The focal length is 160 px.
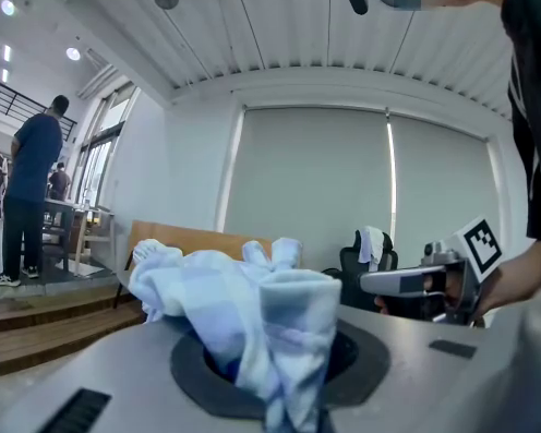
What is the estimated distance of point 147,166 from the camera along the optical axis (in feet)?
6.13

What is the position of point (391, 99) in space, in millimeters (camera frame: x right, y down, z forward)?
(1353, -1314, 1357)

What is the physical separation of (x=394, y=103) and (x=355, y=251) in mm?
1755

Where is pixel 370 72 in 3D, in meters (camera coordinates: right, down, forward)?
(1.109, -1.610, 1.299)

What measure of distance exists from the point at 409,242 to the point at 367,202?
0.62 meters

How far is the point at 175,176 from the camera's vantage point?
1738mm

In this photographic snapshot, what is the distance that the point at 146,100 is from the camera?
2.13 meters

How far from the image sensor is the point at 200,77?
5.567ft

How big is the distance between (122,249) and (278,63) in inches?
113.62

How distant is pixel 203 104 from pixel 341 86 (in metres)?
1.70

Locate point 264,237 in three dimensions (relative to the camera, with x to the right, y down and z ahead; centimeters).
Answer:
(-6.0, 20.9, 164.0)

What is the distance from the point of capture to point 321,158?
63.96 inches

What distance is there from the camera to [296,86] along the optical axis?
1.54 meters

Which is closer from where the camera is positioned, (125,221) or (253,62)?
(253,62)

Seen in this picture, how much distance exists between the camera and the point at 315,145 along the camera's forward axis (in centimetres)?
165.0

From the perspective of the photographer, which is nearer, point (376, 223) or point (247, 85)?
point (376, 223)

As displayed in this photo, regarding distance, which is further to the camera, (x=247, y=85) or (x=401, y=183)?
(x=247, y=85)

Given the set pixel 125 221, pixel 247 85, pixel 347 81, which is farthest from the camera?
pixel 125 221

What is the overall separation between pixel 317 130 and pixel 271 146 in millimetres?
559

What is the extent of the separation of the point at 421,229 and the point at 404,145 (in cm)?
95.0

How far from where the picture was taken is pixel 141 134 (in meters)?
2.01

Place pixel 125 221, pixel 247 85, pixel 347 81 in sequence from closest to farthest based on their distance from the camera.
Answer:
pixel 347 81 → pixel 247 85 → pixel 125 221

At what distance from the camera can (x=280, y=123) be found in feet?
5.75
